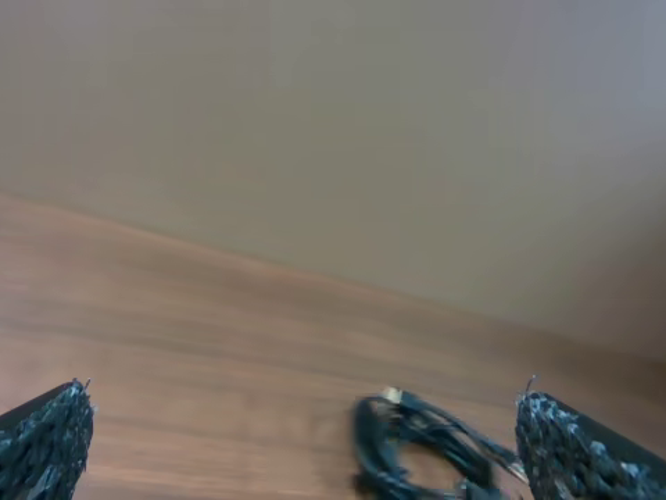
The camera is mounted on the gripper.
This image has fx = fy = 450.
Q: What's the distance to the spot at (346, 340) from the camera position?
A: 53.1 cm
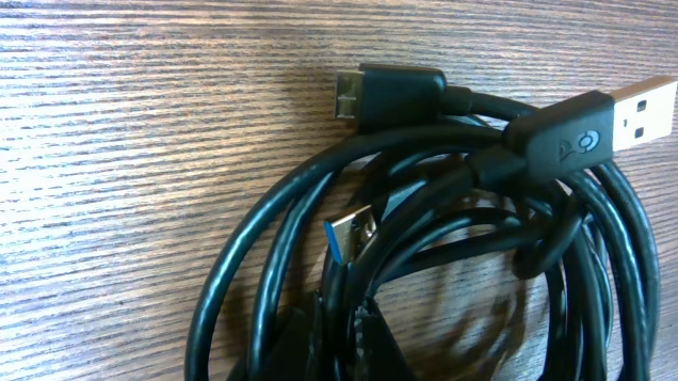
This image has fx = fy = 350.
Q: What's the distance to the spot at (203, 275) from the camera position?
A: 9.2 cm
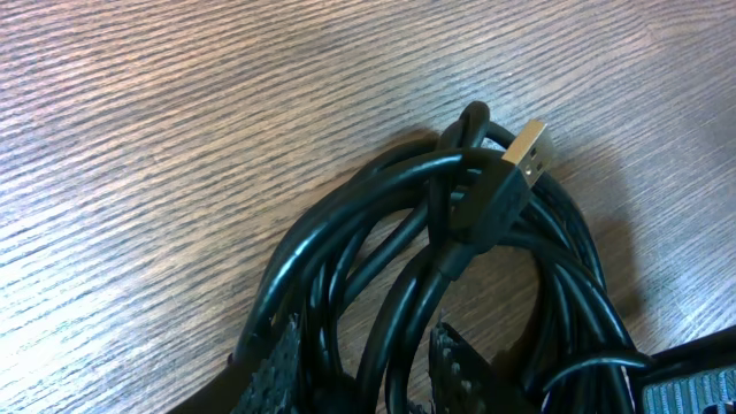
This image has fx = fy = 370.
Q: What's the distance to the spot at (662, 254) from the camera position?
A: 17.0 cm
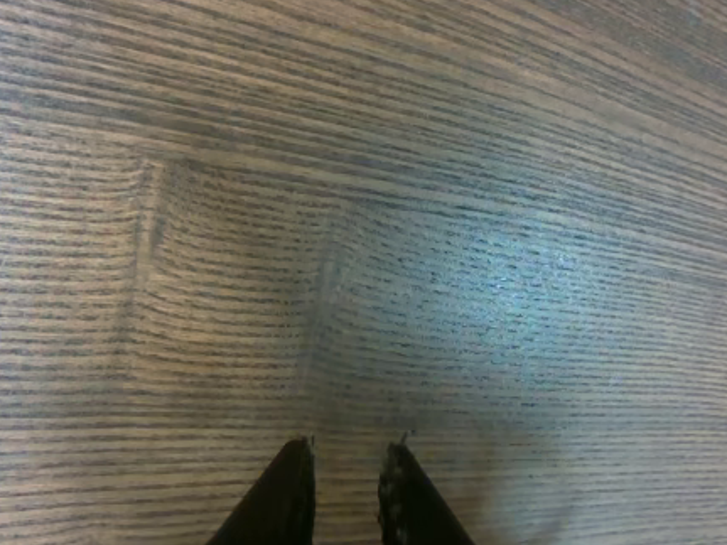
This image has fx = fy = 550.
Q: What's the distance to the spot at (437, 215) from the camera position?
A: 12.2 cm
